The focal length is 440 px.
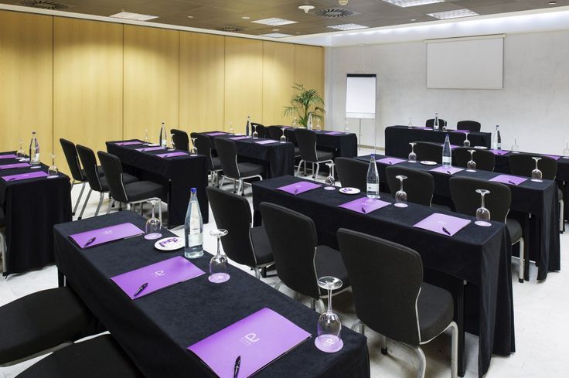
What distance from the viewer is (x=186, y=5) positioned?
267 inches

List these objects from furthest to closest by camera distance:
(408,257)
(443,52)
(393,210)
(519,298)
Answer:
(443,52) → (519,298) → (393,210) → (408,257)

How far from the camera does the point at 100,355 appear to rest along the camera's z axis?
1.80m

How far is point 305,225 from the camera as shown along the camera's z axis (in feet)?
7.57

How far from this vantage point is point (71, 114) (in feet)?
26.5

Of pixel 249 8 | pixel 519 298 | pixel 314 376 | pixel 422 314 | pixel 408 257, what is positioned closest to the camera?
pixel 314 376

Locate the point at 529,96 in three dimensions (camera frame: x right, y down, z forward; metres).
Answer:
(5.02, -1.90, 8.99)

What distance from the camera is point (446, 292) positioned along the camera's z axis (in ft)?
8.07

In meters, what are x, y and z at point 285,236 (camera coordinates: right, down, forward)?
(0.01, 0.27, 2.48)

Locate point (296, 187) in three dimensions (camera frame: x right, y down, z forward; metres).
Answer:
(0.10, -0.01, 3.57)

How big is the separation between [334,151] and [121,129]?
426 centimetres

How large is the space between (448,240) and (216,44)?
8.72 meters

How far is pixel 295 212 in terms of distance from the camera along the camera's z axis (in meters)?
2.35

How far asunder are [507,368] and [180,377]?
2.07 meters

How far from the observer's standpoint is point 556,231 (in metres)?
3.86

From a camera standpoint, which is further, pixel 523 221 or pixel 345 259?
pixel 523 221

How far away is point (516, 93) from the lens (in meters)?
9.16

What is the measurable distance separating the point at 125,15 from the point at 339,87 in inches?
256

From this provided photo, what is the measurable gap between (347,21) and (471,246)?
6802mm

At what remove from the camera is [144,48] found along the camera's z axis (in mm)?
8844

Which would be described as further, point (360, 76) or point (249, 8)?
point (360, 76)

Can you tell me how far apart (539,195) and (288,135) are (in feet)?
17.7

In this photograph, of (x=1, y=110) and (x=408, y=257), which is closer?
(x=408, y=257)
